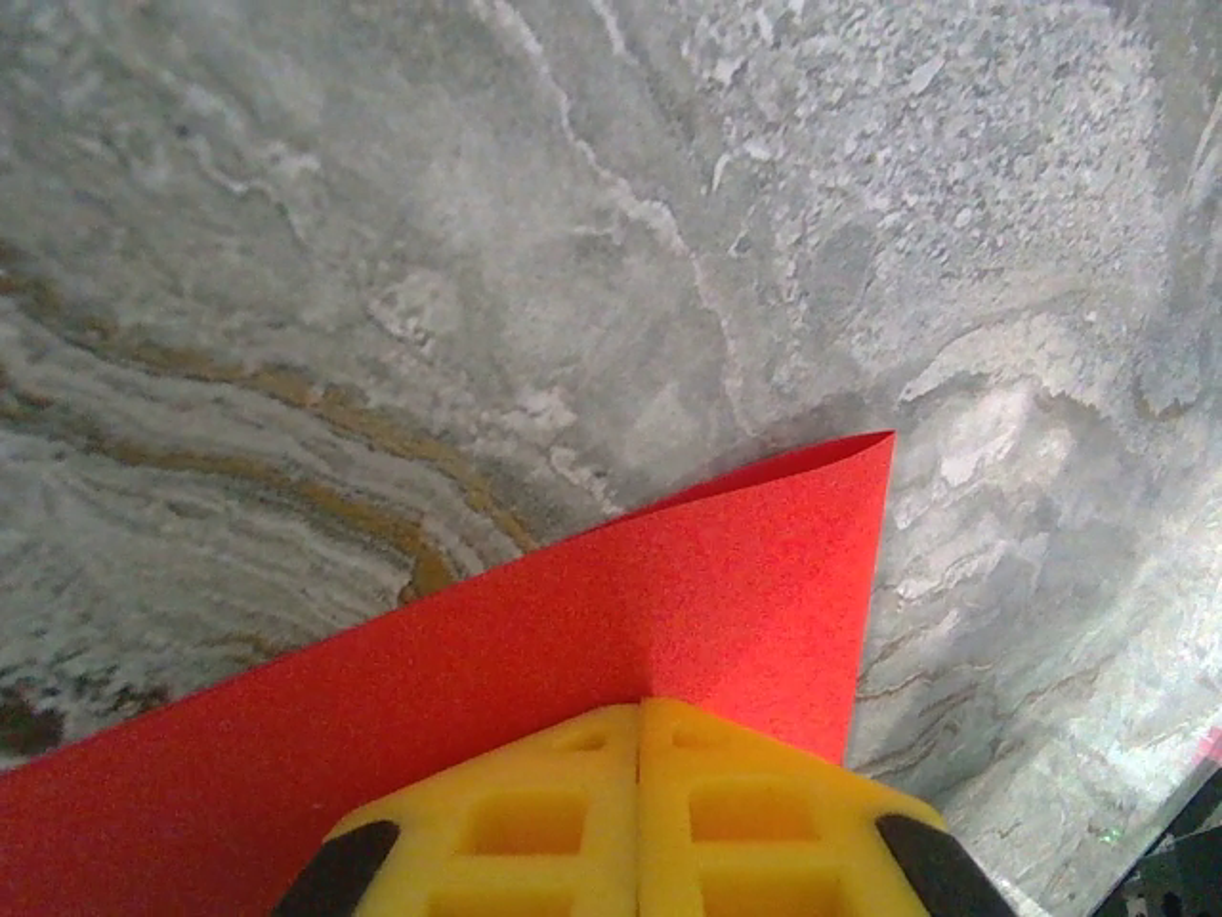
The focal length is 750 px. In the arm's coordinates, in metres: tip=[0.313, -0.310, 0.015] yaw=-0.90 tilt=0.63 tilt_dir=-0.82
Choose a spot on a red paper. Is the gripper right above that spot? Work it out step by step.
Red paper: pixel (718, 600)
Spot straight below the gripper: (628, 739)
Error right in the picture ≈ 0.012 m
Error up in the picture ≈ 0.017 m
Picture right, in the arm's axes = (cos(yaw), sin(yaw)) = (cos(-0.90), sin(-0.90)) = (0.622, -0.783)
Picture up, in the arm's axes = (-sin(yaw), cos(yaw)) = (0.783, 0.622)
Move = error right × picture right + error up × picture up = 0.012 × (0.622, -0.783) + 0.017 × (0.783, 0.622) = (0.021, 0.001) m
Goal = tip + move = (0.313, -0.310) + (0.021, 0.001) = (0.334, -0.309) m
Length of the move = √(0.021² + 0.001²) = 0.021 m
Lined up (within 0.02 m)? 0.021 ≥ 0.02, so no
